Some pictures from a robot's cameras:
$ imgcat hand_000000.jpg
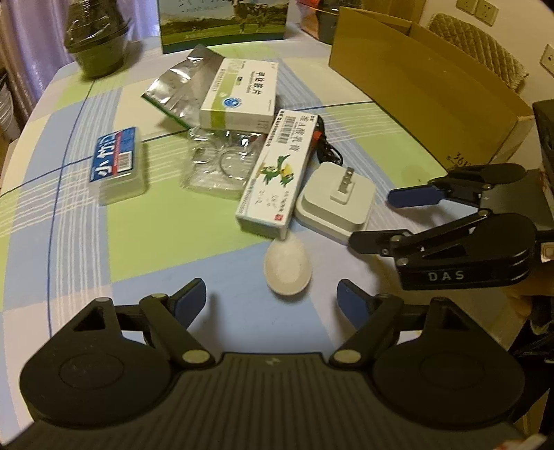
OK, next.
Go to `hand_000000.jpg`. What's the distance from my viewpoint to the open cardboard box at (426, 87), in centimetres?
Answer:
26.2
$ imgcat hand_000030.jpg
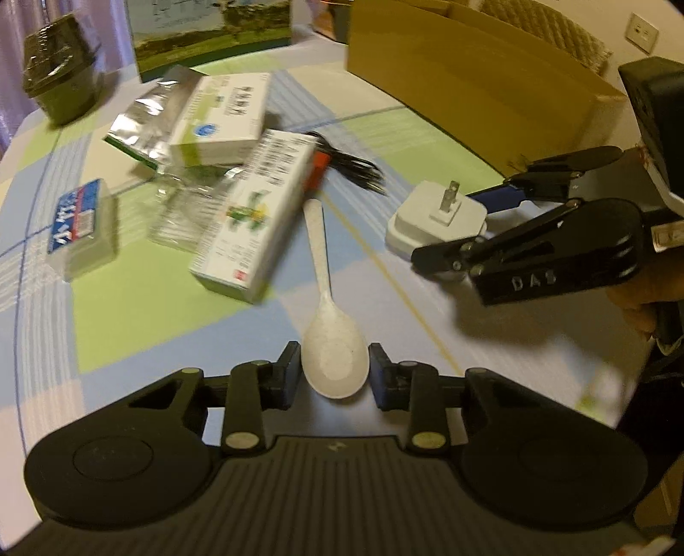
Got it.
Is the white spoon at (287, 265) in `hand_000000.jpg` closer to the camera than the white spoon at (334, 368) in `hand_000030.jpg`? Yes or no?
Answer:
No.
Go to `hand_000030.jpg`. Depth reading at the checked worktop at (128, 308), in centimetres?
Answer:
18.3
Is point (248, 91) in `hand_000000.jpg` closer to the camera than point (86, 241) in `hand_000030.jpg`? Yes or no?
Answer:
No.
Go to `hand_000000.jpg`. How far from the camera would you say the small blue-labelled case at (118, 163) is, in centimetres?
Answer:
20.9
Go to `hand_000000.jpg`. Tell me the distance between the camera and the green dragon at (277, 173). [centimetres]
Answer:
20.8
